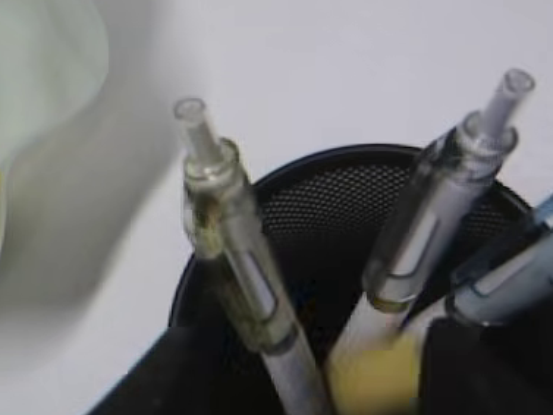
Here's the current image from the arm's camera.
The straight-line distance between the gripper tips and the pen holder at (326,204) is 53 mm.
